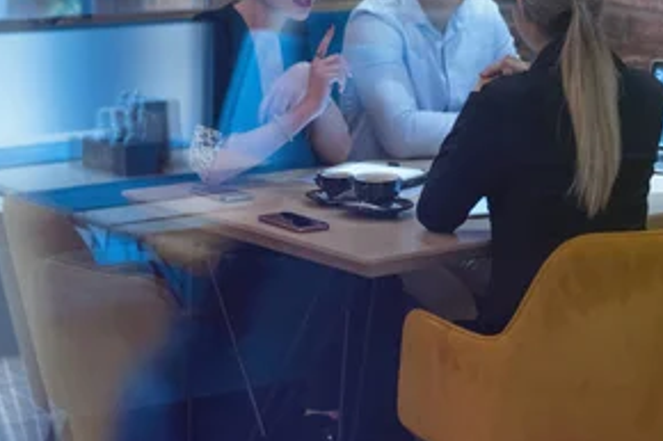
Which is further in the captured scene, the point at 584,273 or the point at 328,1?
the point at 328,1

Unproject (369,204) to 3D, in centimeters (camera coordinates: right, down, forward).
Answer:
(7, -3, 336)

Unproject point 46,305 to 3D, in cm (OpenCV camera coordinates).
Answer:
(-47, 14, 315)

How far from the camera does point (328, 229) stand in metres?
3.23

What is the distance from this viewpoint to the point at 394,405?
387 centimetres

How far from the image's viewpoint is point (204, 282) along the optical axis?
11.6 feet

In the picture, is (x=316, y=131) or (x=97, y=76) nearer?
(x=97, y=76)

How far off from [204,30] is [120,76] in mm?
202

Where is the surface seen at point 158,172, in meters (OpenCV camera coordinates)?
(-0.29, -0.08, 3.19)

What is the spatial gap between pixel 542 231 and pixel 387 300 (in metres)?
0.70

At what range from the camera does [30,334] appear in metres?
3.12

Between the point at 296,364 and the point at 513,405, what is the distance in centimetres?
90

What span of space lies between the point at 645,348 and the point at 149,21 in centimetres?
93

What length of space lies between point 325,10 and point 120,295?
664mm

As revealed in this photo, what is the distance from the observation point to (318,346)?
379cm

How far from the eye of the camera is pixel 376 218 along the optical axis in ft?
11.0

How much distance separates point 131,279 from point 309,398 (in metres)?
0.59

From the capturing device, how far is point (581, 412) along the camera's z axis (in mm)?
2954

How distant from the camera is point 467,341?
3.01 meters

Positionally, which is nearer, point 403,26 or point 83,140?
point 83,140

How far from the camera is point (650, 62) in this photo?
172 inches
